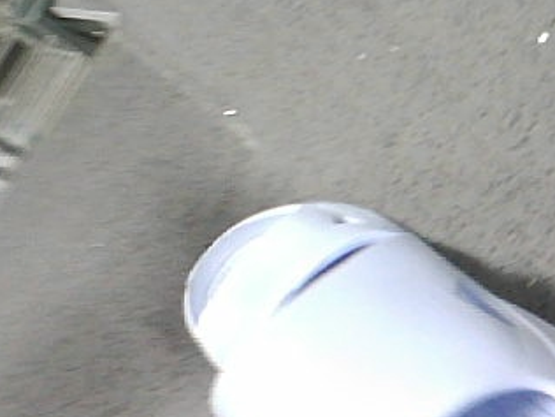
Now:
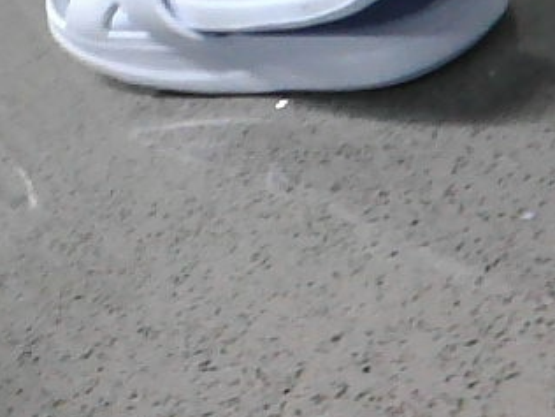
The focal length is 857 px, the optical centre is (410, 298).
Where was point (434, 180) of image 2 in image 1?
out of view
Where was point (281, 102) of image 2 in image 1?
out of view
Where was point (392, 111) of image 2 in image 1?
out of view
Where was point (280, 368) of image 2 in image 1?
out of view
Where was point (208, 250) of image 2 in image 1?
out of view
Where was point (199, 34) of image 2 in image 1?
out of view
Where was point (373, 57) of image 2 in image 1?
out of view
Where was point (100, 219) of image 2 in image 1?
out of view
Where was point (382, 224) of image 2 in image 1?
out of view
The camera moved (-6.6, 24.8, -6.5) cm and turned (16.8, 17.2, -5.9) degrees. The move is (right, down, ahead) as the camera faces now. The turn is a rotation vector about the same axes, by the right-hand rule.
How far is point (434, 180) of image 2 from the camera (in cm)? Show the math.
Same point in image 1: out of view, so can't triangulate
Depth: about 26.7 cm
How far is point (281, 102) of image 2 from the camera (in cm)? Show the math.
Same point in image 1: out of view, so can't triangulate
Depth: about 34.9 cm
